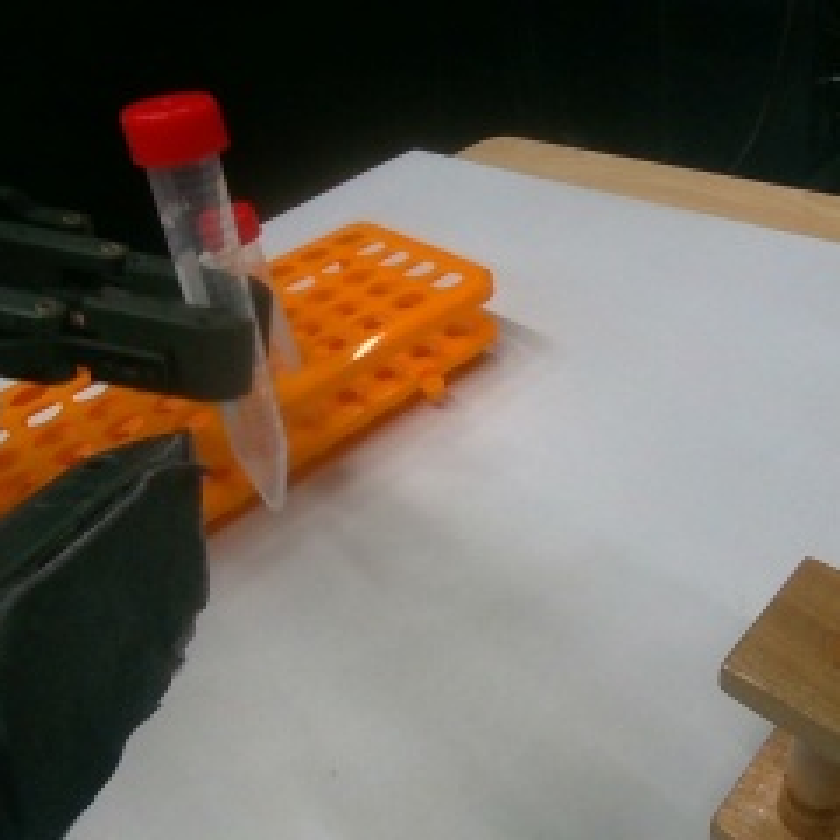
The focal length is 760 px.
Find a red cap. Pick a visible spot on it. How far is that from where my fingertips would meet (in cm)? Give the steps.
Where the fingertips would meet: at (555, 463), depth ≈ 11.2 cm
Red cap: at (173, 120), depth ≈ 16.8 cm
Forward = object depth - fingertip depth = 16.8 - 11.2 = 5.6 cm
Right of the fingertips ≈ -8.0 cm
Down from the fingertips ≈ -7.3 cm
Straight-line distance = √(forward² + right² + down²) = √(5.6² + (-8.0)² + (-7.3)²) = 12.2 cm
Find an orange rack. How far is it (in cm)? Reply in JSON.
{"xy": [386, 295], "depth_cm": 36.9}
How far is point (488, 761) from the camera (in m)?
0.23
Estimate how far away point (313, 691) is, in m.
0.26
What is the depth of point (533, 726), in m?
0.23
